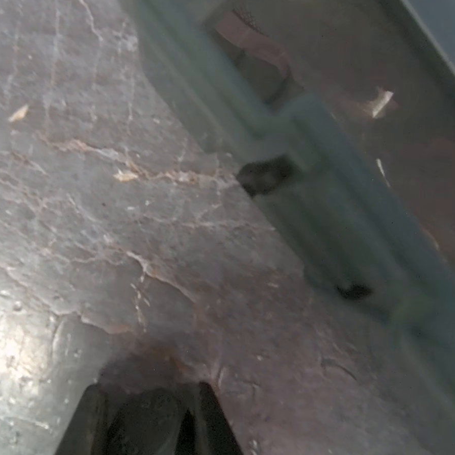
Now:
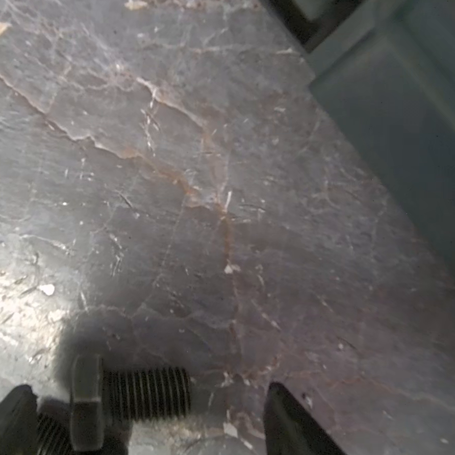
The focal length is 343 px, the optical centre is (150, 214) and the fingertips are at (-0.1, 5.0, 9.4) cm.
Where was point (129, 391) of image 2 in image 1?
out of view
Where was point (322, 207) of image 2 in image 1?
[315, 382]
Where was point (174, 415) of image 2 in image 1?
out of view
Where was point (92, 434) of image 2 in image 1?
out of view
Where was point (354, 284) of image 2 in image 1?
out of view
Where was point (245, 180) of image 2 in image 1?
[238, 355]
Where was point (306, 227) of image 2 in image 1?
[300, 401]
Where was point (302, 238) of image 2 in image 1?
[296, 413]
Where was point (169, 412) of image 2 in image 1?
out of view
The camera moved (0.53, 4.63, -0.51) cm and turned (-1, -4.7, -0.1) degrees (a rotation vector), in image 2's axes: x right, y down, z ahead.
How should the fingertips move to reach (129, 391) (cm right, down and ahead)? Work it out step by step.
Match in image 1: out of view, so can't triangulate
Estimated depth ~ 10.0 cm
Right of the camera ~ -0.6 cm
Down from the camera ~ 4.8 cm
From the fingertips = (right, down, depth) - fingertips = (-0.6, 4.8, 10.0) - (-0.1, 5.0, 9.4) = (-0.5, -0.2, 0.6) cm
Would the fingertips close on that exact spot? maybe
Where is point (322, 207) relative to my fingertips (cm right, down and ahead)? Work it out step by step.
Match in image 1: (315, 382)
Lens distortion: small
Without the rotation = (315, 382) rotated by (1, 4.7, 0.1) degrees = (349, 382)
Parallax in y = 382 - 207 = 175 px
Pixels from centre = 382 - 214 = 168 px
Depth = (focal length * move down - pixels from centre * move ahead) / parallax = (343 * 4.63 - 168 * (-0.51)) / 175 = (1588.09 - (-85.68)) / 175 = 1673.77 / 175 = 9.6 cm
Right of the camera = (x - centre x) * depth / focal length = (322 - 150) * 9.6 / 343 = 4.8 cm
Down from the camera = (y - centre y) * depth / focal length = (207 - 214) * 9.6 / 343 = -0.2 cm
From the fingertips = (right, down, depth) - fingertips = (4.8, -0.2, 9.6) - (-0.1, 5.0, 9.4) = (4.9, -5.2, 0.2) cm
Would the fingertips close on that exact spot? no
